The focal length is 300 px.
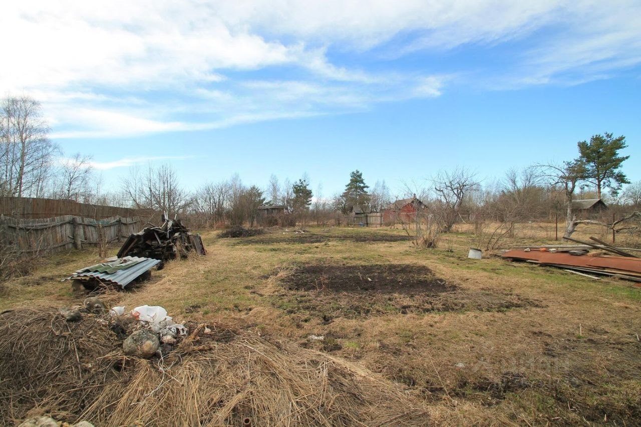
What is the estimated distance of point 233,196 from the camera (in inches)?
1265

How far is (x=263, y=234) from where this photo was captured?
25625 millimetres

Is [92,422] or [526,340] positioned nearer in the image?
[92,422]

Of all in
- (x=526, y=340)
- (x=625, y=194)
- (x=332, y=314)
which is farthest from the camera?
(x=625, y=194)

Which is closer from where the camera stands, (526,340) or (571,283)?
(526,340)

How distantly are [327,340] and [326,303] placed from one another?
181cm

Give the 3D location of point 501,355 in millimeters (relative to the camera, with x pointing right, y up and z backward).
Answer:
(2240, -1754, -3732)

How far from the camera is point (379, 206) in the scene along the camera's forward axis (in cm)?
5047

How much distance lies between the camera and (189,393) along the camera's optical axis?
7.91 feet

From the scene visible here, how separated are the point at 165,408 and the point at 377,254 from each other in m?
11.3

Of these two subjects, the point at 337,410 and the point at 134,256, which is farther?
the point at 134,256

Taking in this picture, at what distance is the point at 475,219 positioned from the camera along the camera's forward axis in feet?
45.3

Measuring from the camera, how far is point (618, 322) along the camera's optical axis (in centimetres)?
500

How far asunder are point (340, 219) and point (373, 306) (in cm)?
3411

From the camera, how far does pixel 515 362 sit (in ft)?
11.7

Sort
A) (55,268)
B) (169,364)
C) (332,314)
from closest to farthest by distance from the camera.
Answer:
(169,364) → (332,314) → (55,268)

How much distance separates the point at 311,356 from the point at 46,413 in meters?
2.15

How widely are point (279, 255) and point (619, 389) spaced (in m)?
10.7

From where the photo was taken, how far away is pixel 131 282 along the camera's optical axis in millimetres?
7070

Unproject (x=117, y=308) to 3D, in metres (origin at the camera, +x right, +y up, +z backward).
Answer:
(-2.75, -1.29, -4.09)

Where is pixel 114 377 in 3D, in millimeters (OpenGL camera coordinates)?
(-1769, -1406, -2590)

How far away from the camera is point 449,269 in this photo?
9461 mm

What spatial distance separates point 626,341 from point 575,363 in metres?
1.46
